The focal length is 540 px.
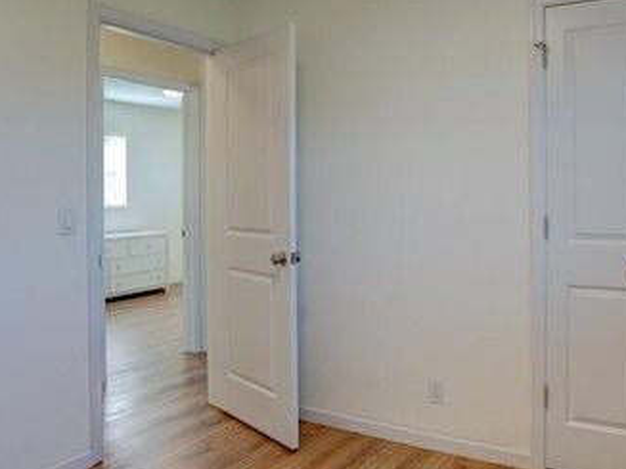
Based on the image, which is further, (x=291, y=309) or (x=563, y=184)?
(x=291, y=309)

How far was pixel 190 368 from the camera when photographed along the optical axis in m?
4.18

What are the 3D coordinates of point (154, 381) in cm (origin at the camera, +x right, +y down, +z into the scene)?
(-103, 97, 390)

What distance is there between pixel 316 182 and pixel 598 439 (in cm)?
186

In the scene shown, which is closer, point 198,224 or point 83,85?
point 83,85

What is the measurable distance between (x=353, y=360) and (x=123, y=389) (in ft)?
5.45

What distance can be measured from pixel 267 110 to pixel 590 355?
1941mm

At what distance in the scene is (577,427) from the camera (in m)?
2.27

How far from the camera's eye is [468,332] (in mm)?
2549

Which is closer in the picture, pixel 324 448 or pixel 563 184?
pixel 563 184

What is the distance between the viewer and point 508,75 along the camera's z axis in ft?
7.67

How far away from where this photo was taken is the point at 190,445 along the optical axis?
2901mm

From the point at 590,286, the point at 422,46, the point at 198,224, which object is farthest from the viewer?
the point at 198,224

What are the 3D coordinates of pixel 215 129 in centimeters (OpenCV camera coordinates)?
(-55, -63, 329)

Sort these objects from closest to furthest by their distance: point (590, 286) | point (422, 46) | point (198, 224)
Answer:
point (590, 286), point (422, 46), point (198, 224)

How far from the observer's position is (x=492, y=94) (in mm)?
2384

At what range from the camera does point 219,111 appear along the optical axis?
3254 mm

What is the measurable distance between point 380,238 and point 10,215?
5.32 feet

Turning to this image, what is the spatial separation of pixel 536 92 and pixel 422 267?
1.00m

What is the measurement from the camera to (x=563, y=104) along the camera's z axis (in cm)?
220

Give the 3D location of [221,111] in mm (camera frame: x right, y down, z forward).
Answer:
(-512, -719, 3234)

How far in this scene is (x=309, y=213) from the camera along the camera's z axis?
10.2 feet

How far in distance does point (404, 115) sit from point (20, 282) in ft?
6.07
